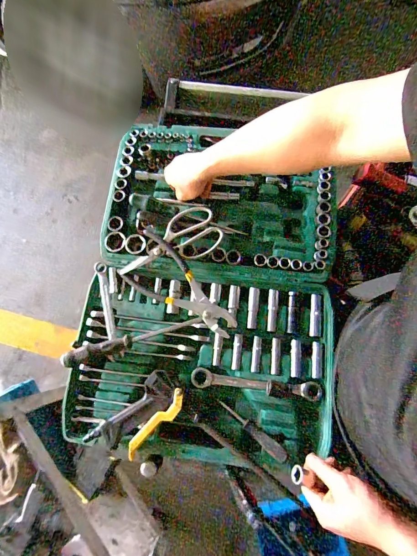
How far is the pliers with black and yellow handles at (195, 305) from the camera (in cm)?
55.6
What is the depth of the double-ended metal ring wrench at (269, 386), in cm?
53.3
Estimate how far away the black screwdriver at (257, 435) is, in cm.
50.1
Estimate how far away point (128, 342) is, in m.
0.526
